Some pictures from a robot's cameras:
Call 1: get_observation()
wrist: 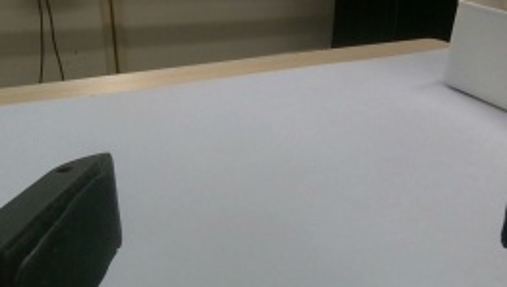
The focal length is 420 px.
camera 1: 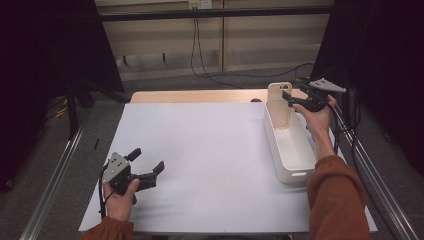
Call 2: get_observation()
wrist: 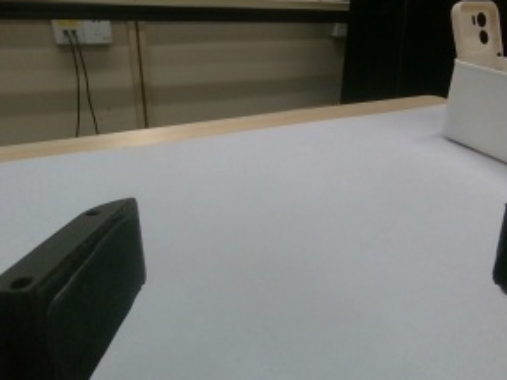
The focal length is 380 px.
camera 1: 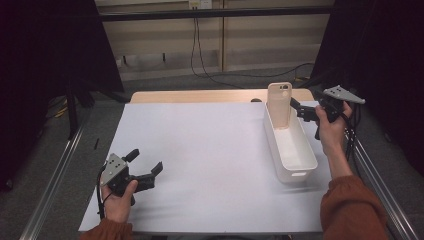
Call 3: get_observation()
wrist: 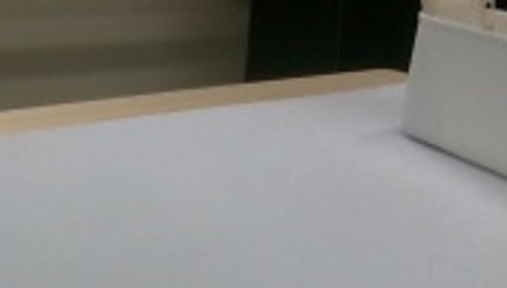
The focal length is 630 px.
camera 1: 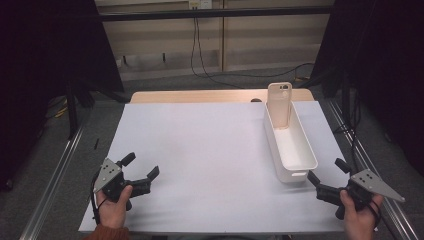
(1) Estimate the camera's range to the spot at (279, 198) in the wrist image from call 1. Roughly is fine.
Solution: about 11 in
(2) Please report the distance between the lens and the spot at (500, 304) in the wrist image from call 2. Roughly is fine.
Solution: about 9 in
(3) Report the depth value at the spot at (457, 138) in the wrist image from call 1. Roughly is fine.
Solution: about 14 in
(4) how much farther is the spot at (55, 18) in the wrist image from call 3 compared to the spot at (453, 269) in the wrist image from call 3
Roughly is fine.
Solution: about 49 in
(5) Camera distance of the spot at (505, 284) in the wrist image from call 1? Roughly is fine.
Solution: about 9 in
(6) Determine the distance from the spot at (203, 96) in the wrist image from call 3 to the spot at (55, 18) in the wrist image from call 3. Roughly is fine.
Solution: about 44 in
